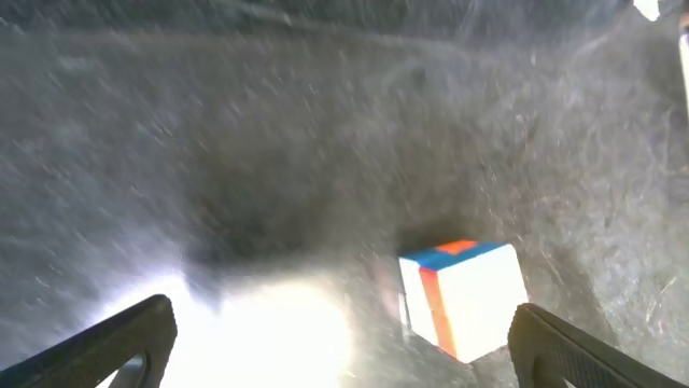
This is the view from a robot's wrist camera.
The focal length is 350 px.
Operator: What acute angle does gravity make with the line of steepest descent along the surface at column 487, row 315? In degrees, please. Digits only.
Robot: 89
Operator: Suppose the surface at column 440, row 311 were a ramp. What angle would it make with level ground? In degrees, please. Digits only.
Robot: 87
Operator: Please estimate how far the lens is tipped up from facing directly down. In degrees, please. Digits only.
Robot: 17
